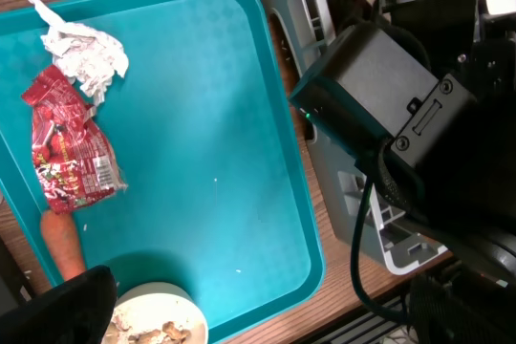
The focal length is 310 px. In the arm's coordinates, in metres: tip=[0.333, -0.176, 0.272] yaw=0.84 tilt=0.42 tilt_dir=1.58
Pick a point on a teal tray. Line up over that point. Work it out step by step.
Teal tray: at (208, 229)
Spot straight below the gripper: (186, 161)
Error right in the image ≈ 0.024 m
Error up in the image ≈ -0.085 m
Image right, in the arm's axes = (cos(yaw), sin(yaw)) = (cos(0.84), sin(0.84)) = (0.667, 0.745)
Image up, in the arm's axes = (-sin(yaw), cos(yaw)) = (-0.745, 0.667)
Move = error right × image right + error up × image up = 0.024 × (0.667, 0.745) + (-0.085) × (-0.745, 0.667) = (0.079, -0.039) m
New position = tip + move = (0.333, -0.176) + (0.079, -0.039) = (0.412, -0.215) m
Distance to move = √(0.079² + (-0.039)²) = 0.088 m
Lined up already (within 0.02 m)? 0.088 ≥ 0.02, so no
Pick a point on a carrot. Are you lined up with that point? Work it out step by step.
Carrot: at (57, 225)
Spot straight below the gripper: (186, 161)
Error right in the image ≈ -0.127 m
Error up in the image ≈ -0.056 m
Image right, in the arm's axes = (cos(yaw), sin(yaw)) = (cos(0.84), sin(0.84)) = (0.667, 0.745)
Image up, in the arm's axes = (-sin(yaw), cos(yaw)) = (-0.745, 0.667)
Move = error right × image right + error up × image up = -0.127 × (0.667, 0.745) + (-0.056) × (-0.745, 0.667) = (-0.043, -0.132) m
New position = tip + move = (0.333, -0.176) + (-0.043, -0.132) = (0.290, -0.308) m
Distance to move = √((-0.043)² + (-0.132)²) = 0.139 m
Lined up (within 0.02 m)? 0.139 ≥ 0.02, so no
